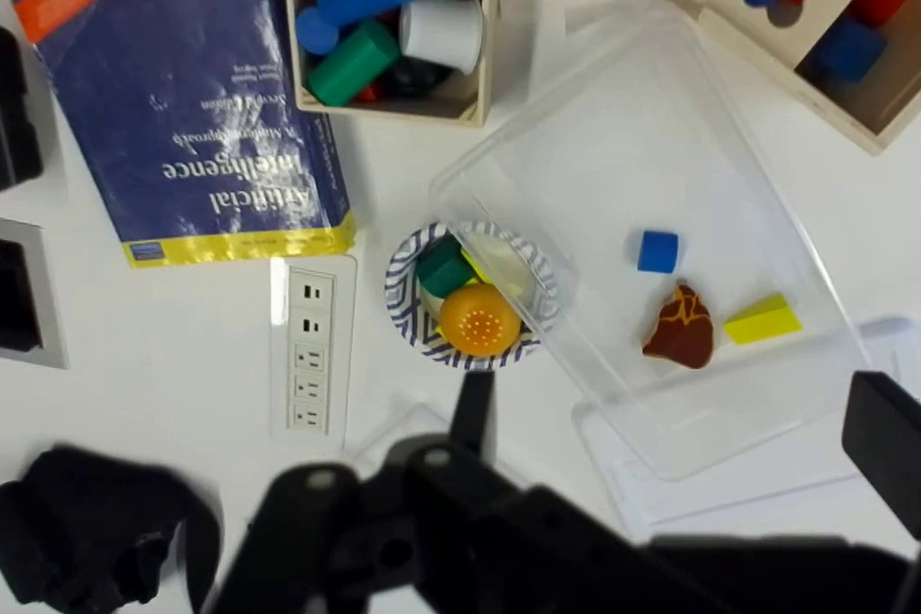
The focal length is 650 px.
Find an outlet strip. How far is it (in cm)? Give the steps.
Location: (312, 280)
Endpoints: (270, 351), (349, 352)
Apparent size = sqrt((349 - 270)**2 + (352 - 351)**2) = 79 px
True size ~ 7.7 cm
Distance = focal length * true size / apparent size = 650 * 7.7 / 79 = 63.4 cm
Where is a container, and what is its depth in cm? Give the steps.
Location: (623, 160)
Endpoints: (525, 321), (772, 186)
Apparent size = sqrt((772 - 525)**2 + (321 - 186)**2) = 281 px
True size ~ 23.8 cm
Distance = focal length * true size / apparent size = 650 * 23.8 / 281 = 55.1 cm
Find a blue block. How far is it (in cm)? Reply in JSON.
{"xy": [658, 241], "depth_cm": 55.5}
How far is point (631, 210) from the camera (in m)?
0.55
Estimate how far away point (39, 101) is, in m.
0.52
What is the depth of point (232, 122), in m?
0.48
